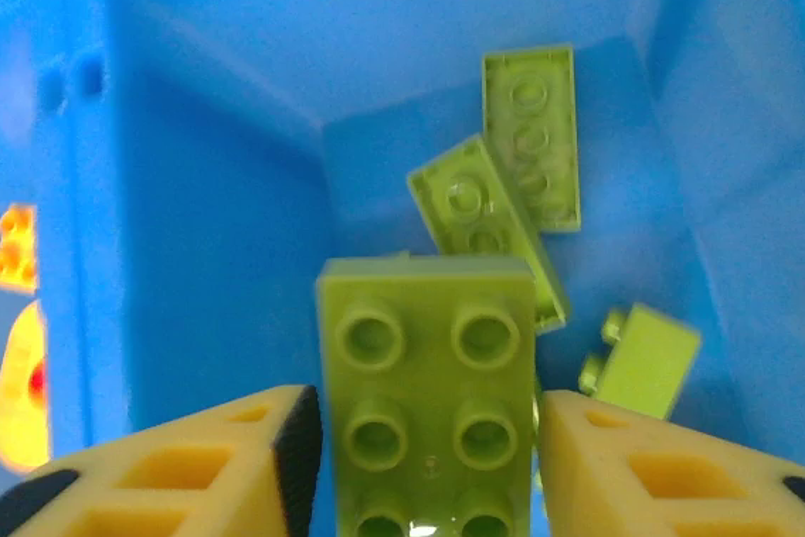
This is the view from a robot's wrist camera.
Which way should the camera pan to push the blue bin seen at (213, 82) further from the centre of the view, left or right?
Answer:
right
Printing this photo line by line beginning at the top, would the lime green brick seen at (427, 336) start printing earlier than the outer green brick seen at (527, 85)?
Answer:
no
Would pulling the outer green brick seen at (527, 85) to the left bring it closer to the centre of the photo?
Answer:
yes
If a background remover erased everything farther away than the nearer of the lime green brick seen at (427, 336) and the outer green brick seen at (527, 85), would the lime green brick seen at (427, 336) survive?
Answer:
yes
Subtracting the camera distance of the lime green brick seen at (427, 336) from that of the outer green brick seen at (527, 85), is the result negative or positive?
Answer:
positive
